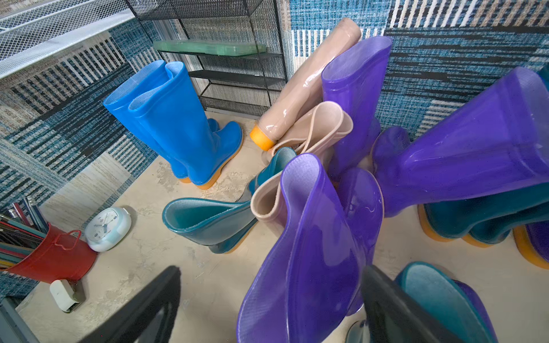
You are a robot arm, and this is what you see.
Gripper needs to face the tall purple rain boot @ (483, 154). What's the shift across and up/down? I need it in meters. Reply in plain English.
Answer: Just 0.252 m to the right and 0.001 m up.
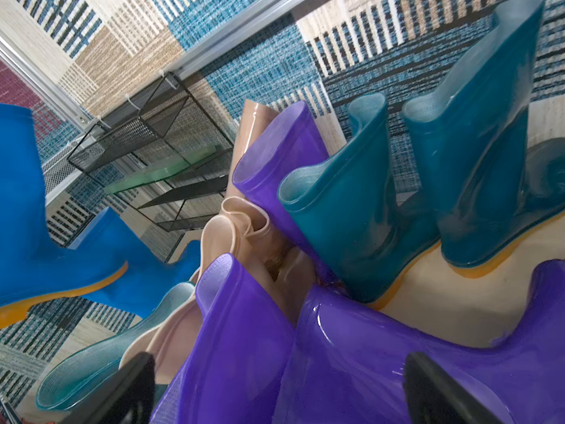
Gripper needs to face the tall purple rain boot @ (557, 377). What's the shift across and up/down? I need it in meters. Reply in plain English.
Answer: Just 0.233 m to the right and 0.128 m down.
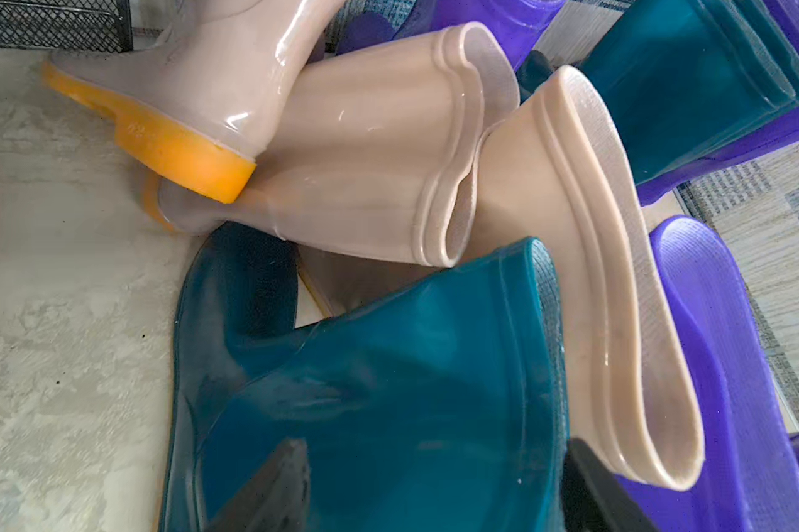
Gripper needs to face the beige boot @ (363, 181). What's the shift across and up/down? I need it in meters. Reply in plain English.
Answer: Just 0.040 m to the left and 0.002 m up.
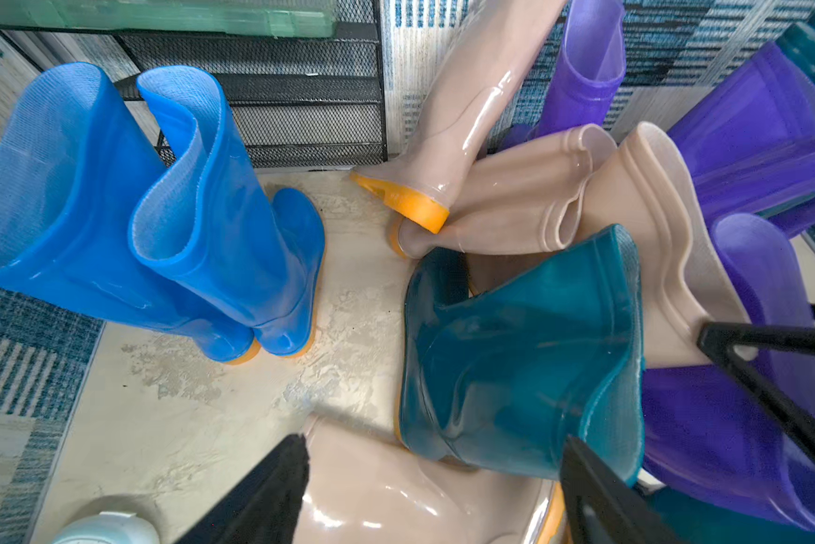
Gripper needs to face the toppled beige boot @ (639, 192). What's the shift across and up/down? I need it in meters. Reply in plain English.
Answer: Just 0.148 m to the right and 0.034 m up.
